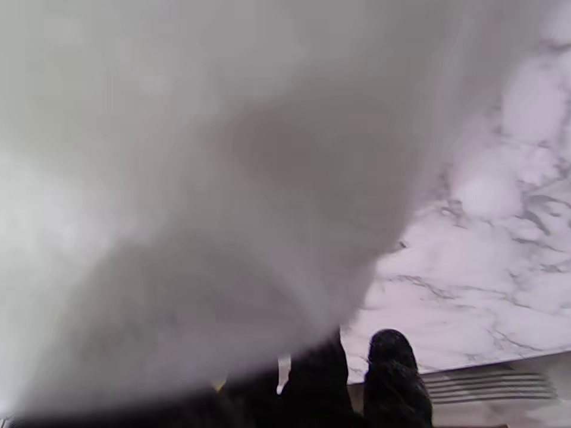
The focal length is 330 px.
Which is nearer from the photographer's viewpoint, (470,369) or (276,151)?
(276,151)

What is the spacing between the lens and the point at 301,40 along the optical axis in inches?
4.31

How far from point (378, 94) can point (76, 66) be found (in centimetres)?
10.8

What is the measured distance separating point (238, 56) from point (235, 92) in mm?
12

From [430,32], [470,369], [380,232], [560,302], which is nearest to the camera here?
[430,32]

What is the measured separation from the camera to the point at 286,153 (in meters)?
0.136

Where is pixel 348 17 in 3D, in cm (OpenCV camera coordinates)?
(2.0, -6.2, 10.9)

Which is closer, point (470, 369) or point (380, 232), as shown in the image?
point (380, 232)

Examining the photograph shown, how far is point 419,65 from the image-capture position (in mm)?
120

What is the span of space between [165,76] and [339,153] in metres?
0.075

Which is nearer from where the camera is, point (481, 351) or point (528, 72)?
point (528, 72)

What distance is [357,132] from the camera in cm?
13.7

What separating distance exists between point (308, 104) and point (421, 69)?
0.040m

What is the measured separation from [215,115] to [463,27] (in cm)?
8.7

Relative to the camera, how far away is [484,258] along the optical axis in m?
0.234

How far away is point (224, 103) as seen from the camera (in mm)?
119

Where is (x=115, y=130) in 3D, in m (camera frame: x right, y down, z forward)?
(-0.064, -0.032, 0.117)

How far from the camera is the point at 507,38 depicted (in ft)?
0.417

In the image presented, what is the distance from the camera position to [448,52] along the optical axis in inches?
4.63

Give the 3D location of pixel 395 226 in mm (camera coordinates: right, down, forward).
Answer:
(62, 8, 196)

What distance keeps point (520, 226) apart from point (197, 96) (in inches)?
7.90

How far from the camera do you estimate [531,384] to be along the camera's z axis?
39.9 cm

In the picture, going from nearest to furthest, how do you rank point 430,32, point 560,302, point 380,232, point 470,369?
point 430,32, point 380,232, point 560,302, point 470,369
